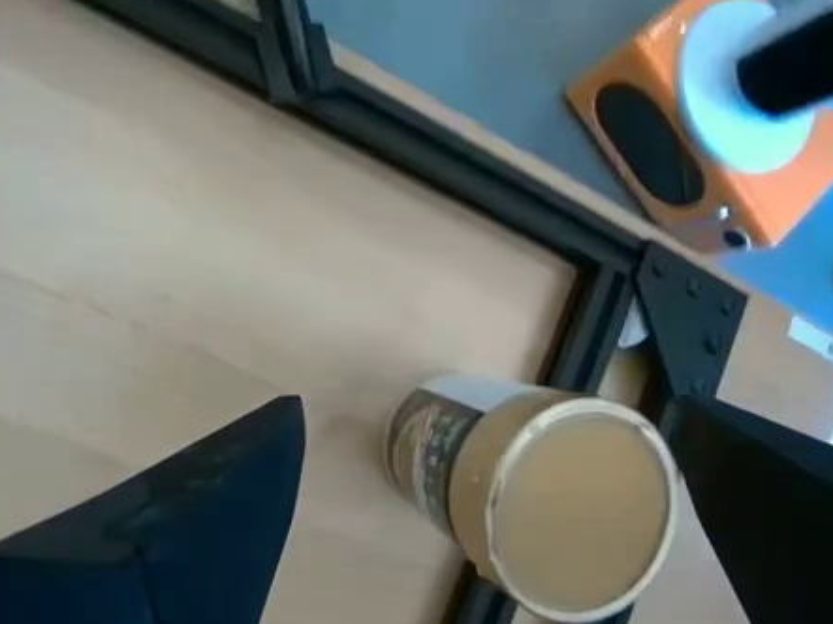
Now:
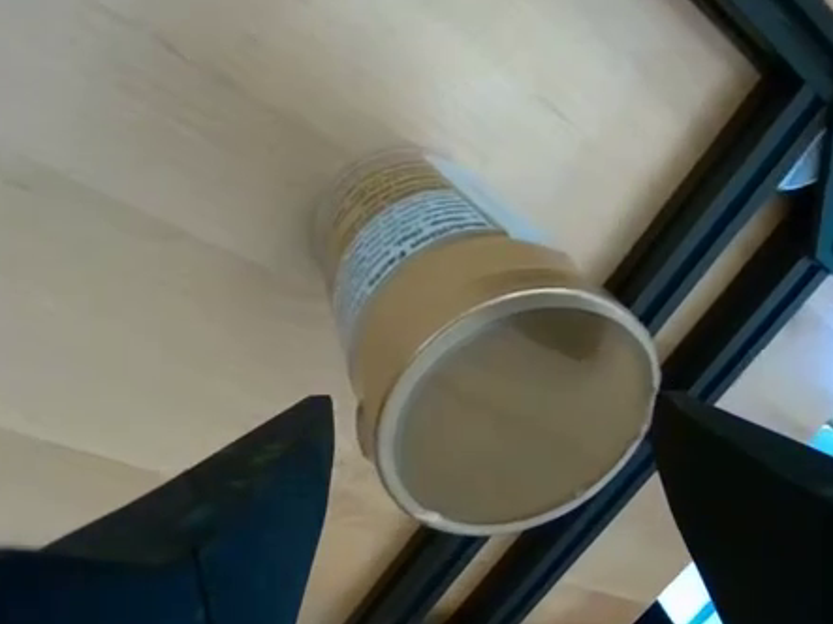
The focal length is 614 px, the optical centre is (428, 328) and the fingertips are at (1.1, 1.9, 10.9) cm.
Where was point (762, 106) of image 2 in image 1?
[582, 289]
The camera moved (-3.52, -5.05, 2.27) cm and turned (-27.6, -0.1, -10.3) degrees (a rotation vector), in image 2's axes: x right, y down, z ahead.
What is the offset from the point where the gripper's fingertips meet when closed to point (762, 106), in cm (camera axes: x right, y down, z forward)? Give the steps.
Match in image 1: (582, 289)
Lens distortion: small
Corrected for the turn = (582, 289) rotated by (27.6, 0.1, 10.3) degrees = (642, -7)
Parallax in x = 642 - 762 = -120 px
Pixels from centre = 642 - 428 = 214 px
Depth = (focal length · move right - pixels from centre · move ahead) / parallax = (614 · (-3.52) - 214 · 2.27) / (-120) = (-2161.28 - 485.78) / (-120) = -2647.06 / (-120) = 22.1 cm
Right of the camera ≈ 12.2 cm
Down from the camera ≈ -8.1 cm
Offset = (right, down, depth) - fingertips = (12.2, -8.1, 22.1) - (1.1, 1.9, 10.9) = (11.1, -10.0, 11.2) cm
Between the fingers? no
